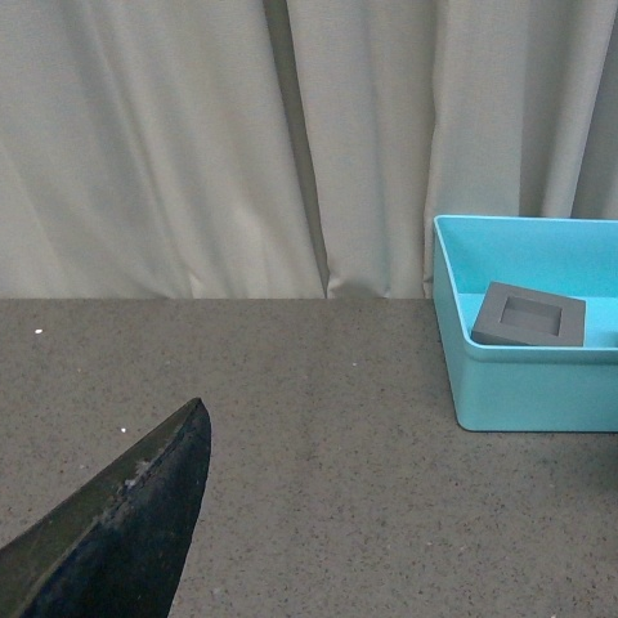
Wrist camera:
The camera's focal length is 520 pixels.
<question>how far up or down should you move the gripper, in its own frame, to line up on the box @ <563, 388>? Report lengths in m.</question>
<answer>0.19 m down</answer>
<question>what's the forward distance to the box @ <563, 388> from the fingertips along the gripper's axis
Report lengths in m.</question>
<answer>0.25 m</answer>
